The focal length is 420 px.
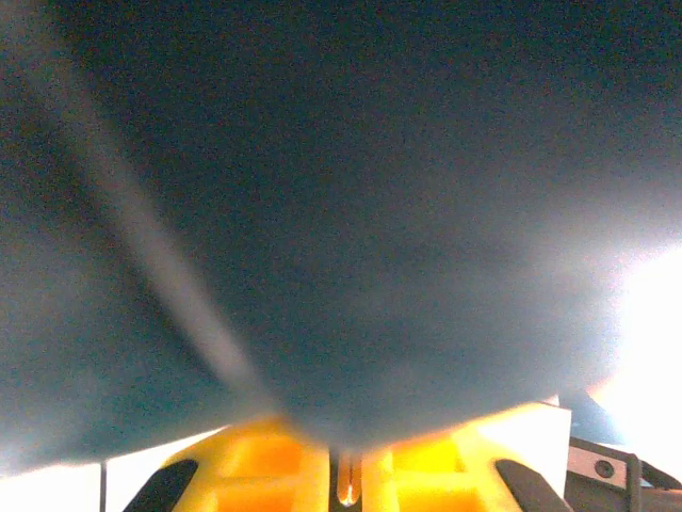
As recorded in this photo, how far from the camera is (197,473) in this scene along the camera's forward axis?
0.061 meters

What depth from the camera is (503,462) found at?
0.063m

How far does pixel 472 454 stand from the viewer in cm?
6.5

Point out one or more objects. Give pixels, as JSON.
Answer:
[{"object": "blurred box", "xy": [320, 213]}]

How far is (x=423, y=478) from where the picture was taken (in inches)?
2.36

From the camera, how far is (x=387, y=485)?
5.8cm

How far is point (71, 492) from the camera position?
0.430 ft

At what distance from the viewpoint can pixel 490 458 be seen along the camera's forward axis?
2.53 inches

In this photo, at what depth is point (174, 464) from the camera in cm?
6.3
